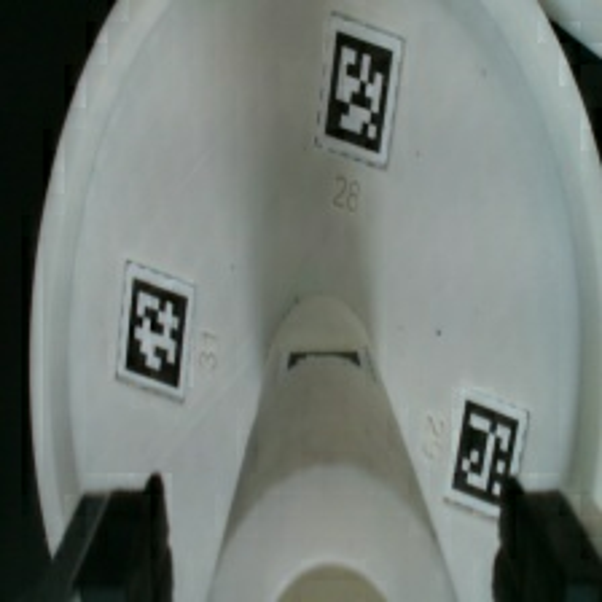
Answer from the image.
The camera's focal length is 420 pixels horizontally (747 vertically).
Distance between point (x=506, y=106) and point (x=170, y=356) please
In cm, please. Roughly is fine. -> Roughly 13 centimeters.
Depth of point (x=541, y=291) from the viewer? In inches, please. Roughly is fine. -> Roughly 6 inches.
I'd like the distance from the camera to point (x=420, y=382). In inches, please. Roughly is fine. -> Roughly 6 inches.
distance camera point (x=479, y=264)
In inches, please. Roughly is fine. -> Roughly 6 inches.
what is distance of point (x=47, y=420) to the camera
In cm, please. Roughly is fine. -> Roughly 15 centimeters.
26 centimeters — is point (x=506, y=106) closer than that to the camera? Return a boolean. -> True
